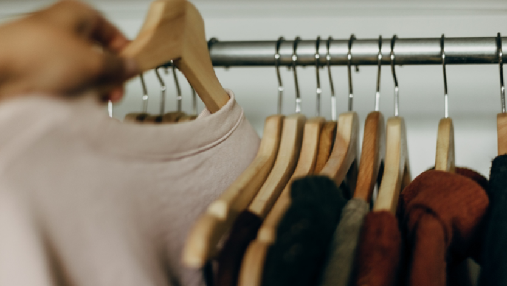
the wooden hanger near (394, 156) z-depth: 17 inches.
